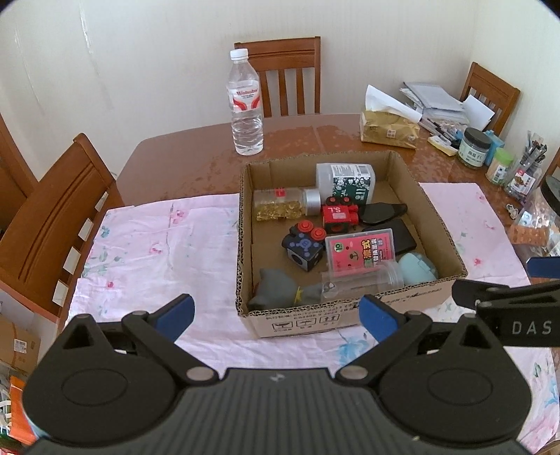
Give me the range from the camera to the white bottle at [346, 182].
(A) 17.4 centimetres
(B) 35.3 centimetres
B
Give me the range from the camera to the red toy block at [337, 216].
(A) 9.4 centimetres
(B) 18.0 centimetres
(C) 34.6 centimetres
C
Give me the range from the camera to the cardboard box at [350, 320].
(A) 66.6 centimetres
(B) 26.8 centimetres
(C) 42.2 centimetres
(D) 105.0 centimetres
B
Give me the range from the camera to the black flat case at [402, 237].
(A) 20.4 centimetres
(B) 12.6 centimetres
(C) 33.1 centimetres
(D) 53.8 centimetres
C
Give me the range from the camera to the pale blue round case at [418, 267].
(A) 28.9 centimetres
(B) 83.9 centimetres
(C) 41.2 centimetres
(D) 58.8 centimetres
A
